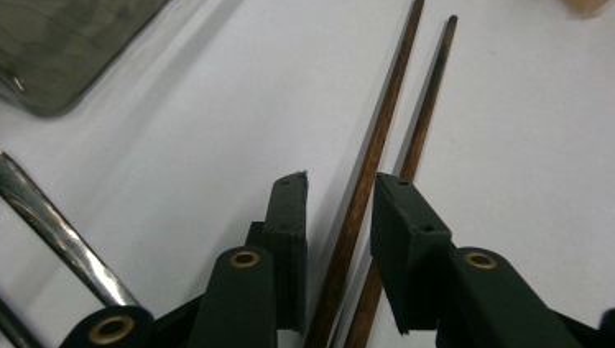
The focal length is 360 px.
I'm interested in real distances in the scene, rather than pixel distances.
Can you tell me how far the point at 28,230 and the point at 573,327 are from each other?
151mm

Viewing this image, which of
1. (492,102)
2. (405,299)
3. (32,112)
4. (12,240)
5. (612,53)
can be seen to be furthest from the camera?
(612,53)

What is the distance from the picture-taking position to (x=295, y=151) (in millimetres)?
142

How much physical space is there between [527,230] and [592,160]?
0.05m

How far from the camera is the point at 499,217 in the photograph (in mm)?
138

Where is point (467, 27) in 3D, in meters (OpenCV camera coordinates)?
(0.083, -0.076, 0.185)

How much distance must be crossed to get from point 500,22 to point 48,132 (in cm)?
21.9

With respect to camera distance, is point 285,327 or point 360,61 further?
point 360,61

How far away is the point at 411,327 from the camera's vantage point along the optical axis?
76mm

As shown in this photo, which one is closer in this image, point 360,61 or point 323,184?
point 323,184

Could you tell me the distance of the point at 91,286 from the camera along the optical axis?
0.11 m

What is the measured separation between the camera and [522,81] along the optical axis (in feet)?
0.56

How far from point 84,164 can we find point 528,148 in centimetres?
18.0

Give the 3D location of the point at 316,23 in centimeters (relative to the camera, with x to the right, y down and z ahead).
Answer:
(0.4, -7.4, 17.6)

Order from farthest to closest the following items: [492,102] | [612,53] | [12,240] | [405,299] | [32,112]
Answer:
[612,53] → [492,102] → [32,112] → [12,240] → [405,299]

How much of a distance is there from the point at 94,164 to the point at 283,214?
3.56 inches

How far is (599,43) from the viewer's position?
0.19 metres

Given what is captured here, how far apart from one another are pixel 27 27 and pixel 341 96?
4.41 inches

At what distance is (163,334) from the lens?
0.197ft

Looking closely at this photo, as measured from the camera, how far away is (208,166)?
0.446 ft

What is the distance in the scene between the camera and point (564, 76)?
176 mm

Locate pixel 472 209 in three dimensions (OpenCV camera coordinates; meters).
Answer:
(0.064, 0.014, 0.138)
